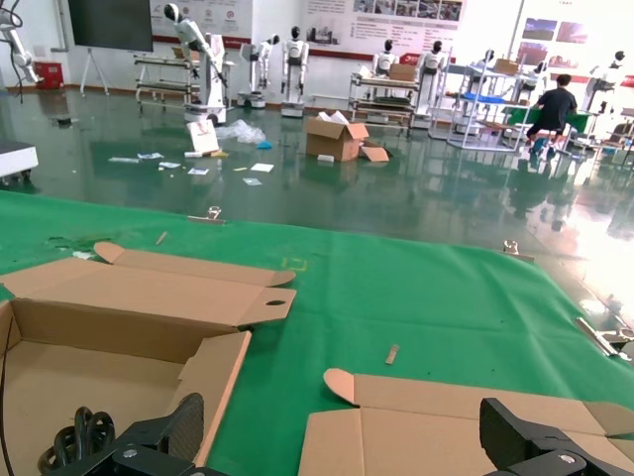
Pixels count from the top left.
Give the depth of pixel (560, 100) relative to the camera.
roughly 478 cm
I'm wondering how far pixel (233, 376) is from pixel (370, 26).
roughly 648 cm
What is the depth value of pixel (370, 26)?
roughly 581 cm
